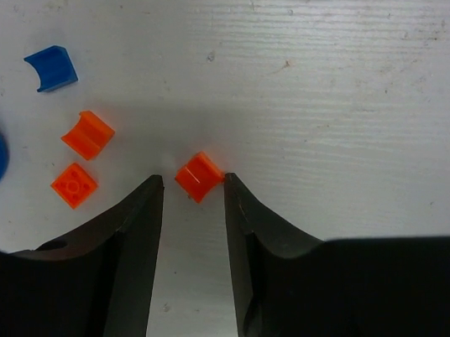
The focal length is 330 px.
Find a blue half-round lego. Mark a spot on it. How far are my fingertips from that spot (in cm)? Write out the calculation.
Where the fingertips would meet: pixel (193, 181), depth: about 14.9 cm
Blue half-round lego: pixel (53, 64), depth: about 14.5 cm
Ahead = object depth - fingertip depth = 14.5 - 14.9 = -0.4 cm
Right of the fingertips: about -6.1 cm
Down from the fingertips: about -5.1 cm
Straight-line distance = sqrt(ahead^2 + right^2 + down^2) = sqrt((-0.4)^2 + (-6.1)^2 + (-5.1)^2) = 8.0 cm
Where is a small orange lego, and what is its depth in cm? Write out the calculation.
Location: (75, 185)
Edge pixels: (62, 173), (87, 198)
Size in the image = sqrt((87 - 62)^2 + (198 - 173)^2) = 35 px
True size: about 1.6 cm
Distance from the camera = focal length * true size / size in the image = 330 * 1.6 / 35 = 15.1 cm
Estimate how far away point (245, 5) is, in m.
0.140
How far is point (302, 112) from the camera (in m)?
0.145
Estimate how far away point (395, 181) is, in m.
0.147
